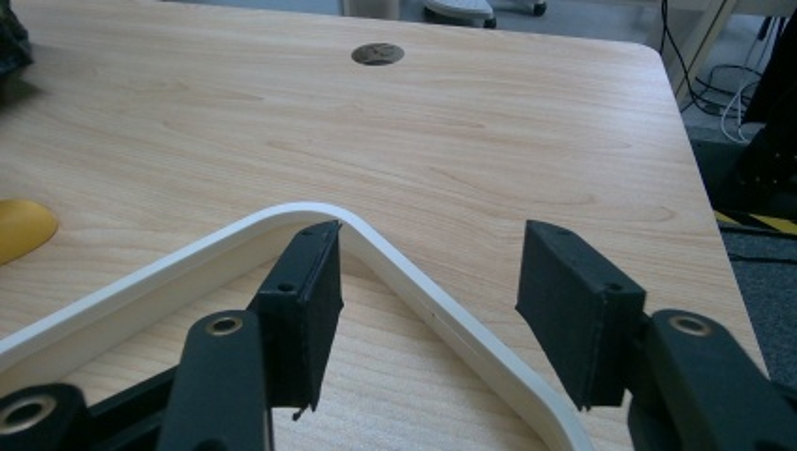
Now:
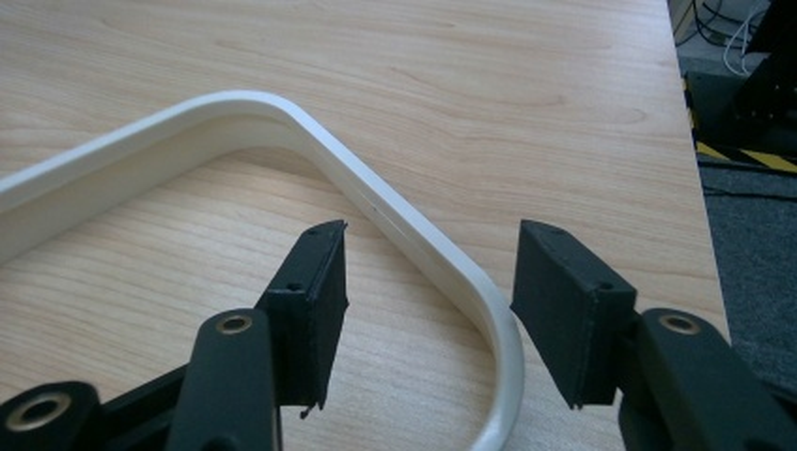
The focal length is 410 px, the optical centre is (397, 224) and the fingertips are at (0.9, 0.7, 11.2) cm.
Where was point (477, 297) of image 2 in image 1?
[537, 402]
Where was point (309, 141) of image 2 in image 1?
[358, 240]
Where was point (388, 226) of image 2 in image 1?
[443, 329]
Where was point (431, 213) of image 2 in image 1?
[483, 315]
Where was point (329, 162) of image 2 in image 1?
[379, 261]
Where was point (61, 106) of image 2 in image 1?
[129, 205]
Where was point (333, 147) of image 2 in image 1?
[380, 245]
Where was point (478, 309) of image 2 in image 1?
[540, 415]
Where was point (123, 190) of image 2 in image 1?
[191, 293]
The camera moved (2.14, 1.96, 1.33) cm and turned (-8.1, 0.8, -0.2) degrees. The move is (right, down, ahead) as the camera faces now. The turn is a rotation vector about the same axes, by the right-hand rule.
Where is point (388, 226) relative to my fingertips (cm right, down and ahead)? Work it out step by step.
In image 1: (443, 329)
Lens distortion: small
Corrected for the turn = (443, 329) rotated by (8.1, -0.8, 0.2) degrees = (436, 269)
Disparity in x = 436 - 388 = 48 px
Pixels from centre = 436 - 397 = 39 px
Depth = (focal length * move right - pixels from centre * move ahead) / disparity = (410 * 2.14 - 39 * 1.33) / 48 = (877.4 - 51.87) / 48 = 825.53 / 48 = 17.2 cm
Right of the camera = (x - centre x) * depth / focal length = (388 - 397) * 17.2 / 410 = -0.4 cm
Down from the camera = (y - centre y) * depth / focal length = (226 - 224) * 17.2 / 410 = 0.1 cm
From the fingertips = (right, down, depth) - fingertips = (-0.4, 0.1, 17.2) - (0.9, 0.7, 11.2) = (-1.3, -0.6, 6.0) cm
Would the fingertips close on that exact spot? no
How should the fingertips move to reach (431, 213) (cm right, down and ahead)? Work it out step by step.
In image 1: (483, 315)
Lens distortion: small
Corrected for the turn = (483, 315) rotated by (8.1, -0.8, 0.2) degrees = (475, 256)
Disparity in x = 475 - 431 = 44 px
Pixels from centre = 475 - 397 = 78 px
Depth = (focal length * move right - pixels from centre * move ahead) / disparity = (410 * 2.14 - 78 * 1.33) / 44 = (877.4 - 103.74) / 44 = 773.66 / 44 = 17.6 cm
Right of the camera = (x - centre x) * depth / focal length = (431 - 397) * 17.6 / 410 = 1.5 cm
Down from the camera = (y - centre y) * depth / focal length = (213 - 224) * 17.6 / 410 = -0.5 cm
From the fingertips = (right, down, depth) - fingertips = (1.5, -0.5, 17.6) - (0.9, 0.7, 11.2) = (0.6, -1.2, 6.4) cm
Would the fingertips close on that exact spot? no
